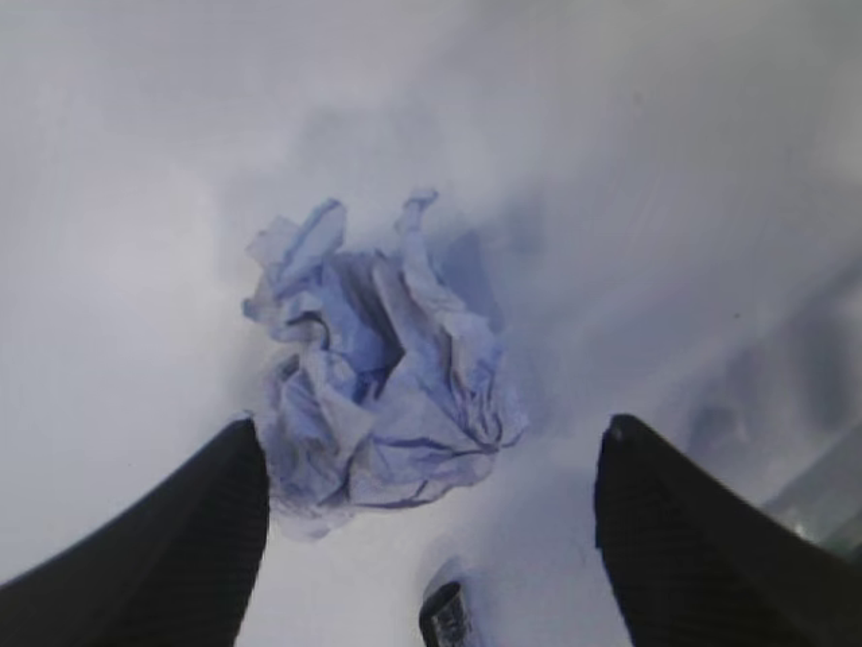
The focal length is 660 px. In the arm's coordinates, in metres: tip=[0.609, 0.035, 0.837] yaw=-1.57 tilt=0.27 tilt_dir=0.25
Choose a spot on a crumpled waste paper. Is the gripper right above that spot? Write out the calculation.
Crumpled waste paper: pixel (379, 392)
Where the gripper would land: (428, 425)
Gap right in the image ≈ -0.009 m
Gap up in the image ≈ 0.007 m
Image right, in the arm's axes = (cos(yaw), sin(yaw)) = (cos(-1.57), sin(-1.57)) = (0.001, -1.000)
Image up, in the arm's axes = (-sin(yaw), cos(yaw)) = (1.000, 0.001)
Move = gap right · image right + gap up · image up = -0.009 · (0.001, -1.000) + 0.007 · (1.000, 0.001) = (0.007, 0.009) m
New position = tip + move = (0.609, 0.035) + (0.007, 0.009) = (0.616, 0.044) m
Distance to move = √(0.007² + 0.009²) = 0.011 m
Lined up (within 0.02 m)? 0.011 < 0.02, so yes
